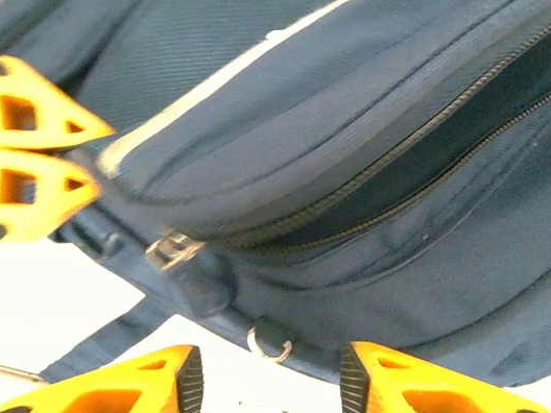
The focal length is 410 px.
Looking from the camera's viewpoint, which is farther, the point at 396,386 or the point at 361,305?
the point at 361,305

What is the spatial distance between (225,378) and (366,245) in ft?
0.66

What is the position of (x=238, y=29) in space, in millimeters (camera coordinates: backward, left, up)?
(-168, 15, 72)

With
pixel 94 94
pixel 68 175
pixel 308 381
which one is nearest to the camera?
pixel 68 175

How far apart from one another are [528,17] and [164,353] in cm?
10.2

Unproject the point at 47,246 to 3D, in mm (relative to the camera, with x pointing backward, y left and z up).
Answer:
(-288, 162, -29)

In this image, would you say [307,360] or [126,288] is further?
[126,288]

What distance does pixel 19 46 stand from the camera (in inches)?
7.92

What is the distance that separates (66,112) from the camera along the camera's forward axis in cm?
12.1

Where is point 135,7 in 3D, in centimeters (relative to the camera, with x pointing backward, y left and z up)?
(-18.2, 6.2, 8.8)

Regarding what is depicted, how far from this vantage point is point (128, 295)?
11.14 inches

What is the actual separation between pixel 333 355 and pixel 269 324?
2.1cm

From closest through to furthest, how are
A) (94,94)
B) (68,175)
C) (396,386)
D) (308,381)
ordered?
(396,386) → (68,175) → (94,94) → (308,381)

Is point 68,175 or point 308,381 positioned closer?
point 68,175

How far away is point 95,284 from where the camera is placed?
0.936 ft

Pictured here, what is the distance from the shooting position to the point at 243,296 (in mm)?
126

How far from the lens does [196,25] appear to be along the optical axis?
171mm

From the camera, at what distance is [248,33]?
0.17m

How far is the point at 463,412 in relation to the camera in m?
0.07

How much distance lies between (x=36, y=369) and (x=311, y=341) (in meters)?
0.26

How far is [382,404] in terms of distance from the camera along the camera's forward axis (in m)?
0.07

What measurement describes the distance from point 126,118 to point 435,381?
0.506 feet
